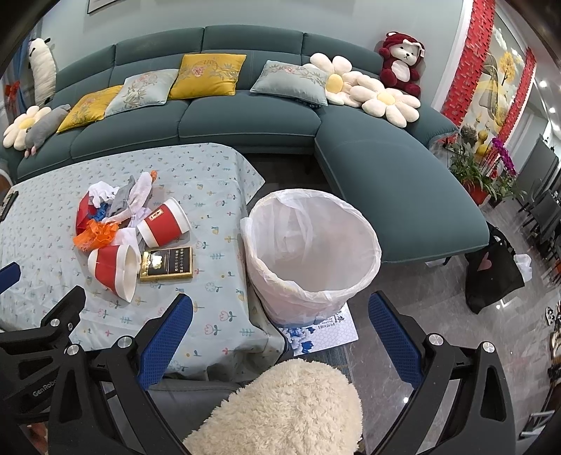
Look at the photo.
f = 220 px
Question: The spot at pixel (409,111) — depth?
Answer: The spot at pixel (409,111) sits about 108.8 centimetres away.

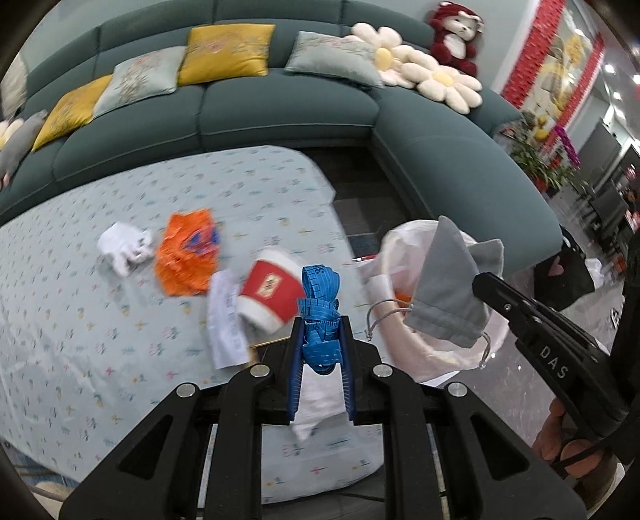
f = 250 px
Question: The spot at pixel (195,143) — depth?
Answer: The spot at pixel (195,143) sits about 72.5 centimetres away.

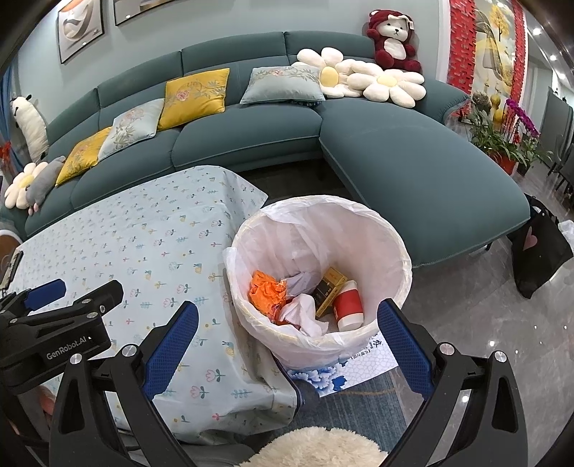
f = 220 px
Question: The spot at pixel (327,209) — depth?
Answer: The spot at pixel (327,209) sits about 37.2 centimetres away.

